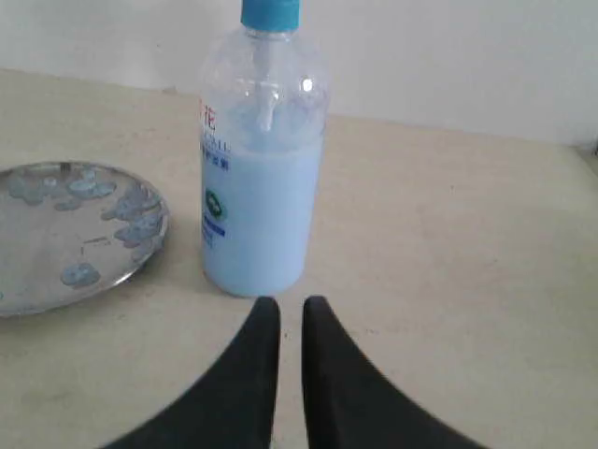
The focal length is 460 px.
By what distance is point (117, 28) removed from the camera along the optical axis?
0.623 m

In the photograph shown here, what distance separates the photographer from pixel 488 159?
59.6 centimetres

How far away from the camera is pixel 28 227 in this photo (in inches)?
15.84

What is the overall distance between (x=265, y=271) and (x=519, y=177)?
381 mm

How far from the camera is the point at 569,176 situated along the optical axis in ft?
1.898

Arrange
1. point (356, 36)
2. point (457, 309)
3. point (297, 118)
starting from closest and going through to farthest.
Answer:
point (297, 118) < point (457, 309) < point (356, 36)

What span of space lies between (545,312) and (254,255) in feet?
0.796

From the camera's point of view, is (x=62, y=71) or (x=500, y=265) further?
(x=62, y=71)

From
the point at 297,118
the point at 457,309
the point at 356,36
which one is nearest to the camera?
the point at 297,118

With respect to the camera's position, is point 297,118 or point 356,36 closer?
point 297,118

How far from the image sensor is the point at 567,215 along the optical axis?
503mm

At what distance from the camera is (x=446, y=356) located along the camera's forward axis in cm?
33.0

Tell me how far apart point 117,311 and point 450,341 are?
0.801 ft

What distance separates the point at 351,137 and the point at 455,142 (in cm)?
14.4

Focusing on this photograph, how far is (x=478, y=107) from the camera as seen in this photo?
24.55 inches

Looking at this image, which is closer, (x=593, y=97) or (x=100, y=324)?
(x=100, y=324)

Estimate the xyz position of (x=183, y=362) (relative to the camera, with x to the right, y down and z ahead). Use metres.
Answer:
(-0.075, 0.104, 0.306)

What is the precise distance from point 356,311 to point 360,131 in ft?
1.088

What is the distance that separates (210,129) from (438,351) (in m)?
0.222

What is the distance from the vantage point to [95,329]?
1.051ft

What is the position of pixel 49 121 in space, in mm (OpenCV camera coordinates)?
(-303, -102, 565)

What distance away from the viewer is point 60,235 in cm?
39.9

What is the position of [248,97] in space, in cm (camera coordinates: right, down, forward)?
(-2.9, -6.2, 26.4)
